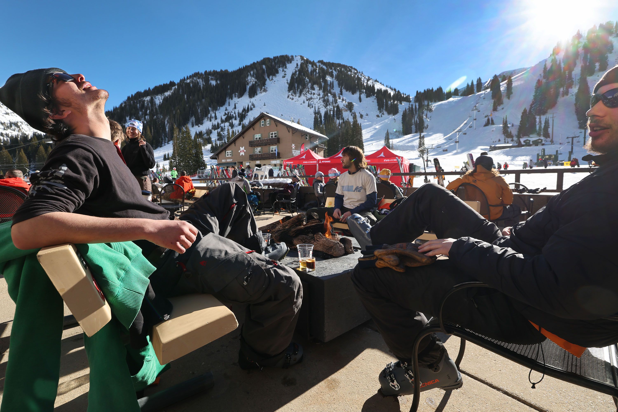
The 3D distance between the leather glove seen at [403, 255] and the gray ski boot seen at [427, 377] comes to 16.4 inches.
Taking depth into account, the surface at [84, 116] and the surface at [4, 248] are 16.5 inches apart.
The distance from the camera to the gray ski boot seen at [427, 377] is 44.0 inches.
The estimated distance from the surface at [404, 259] to the surface at [280, 296] is 17.1 inches.
Between the surface at [4, 248] and the surface at [84, 116], the one that lies farther from the camera is the surface at [84, 116].
